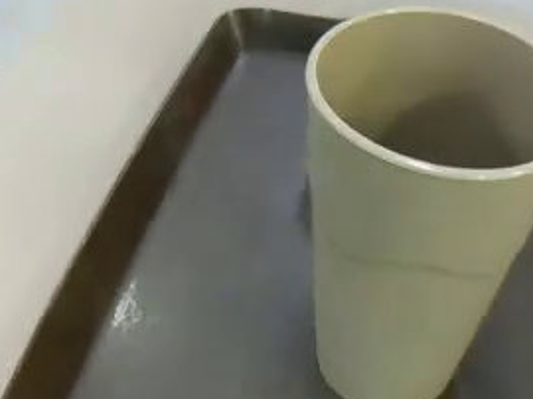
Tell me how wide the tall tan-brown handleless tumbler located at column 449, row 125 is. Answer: 2.9 inches
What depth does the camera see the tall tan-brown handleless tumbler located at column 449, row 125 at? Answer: 10.4 inches
